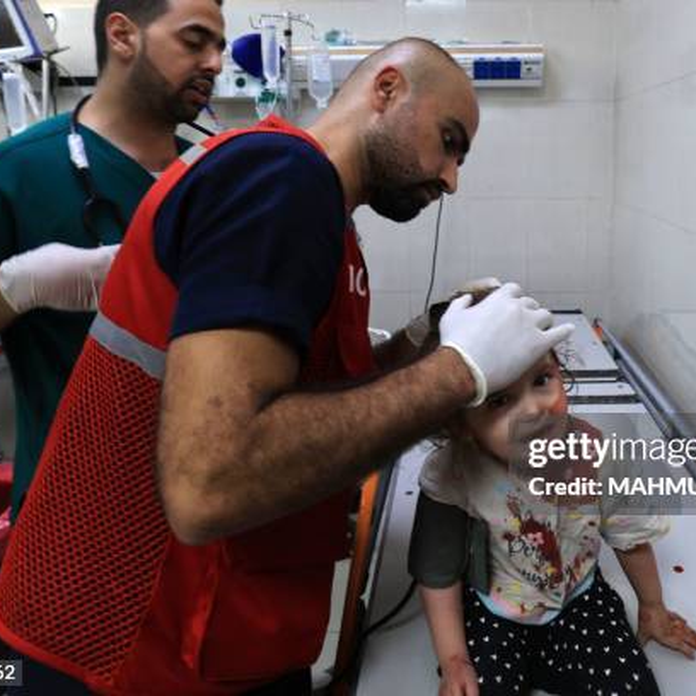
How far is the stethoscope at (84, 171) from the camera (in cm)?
128.8
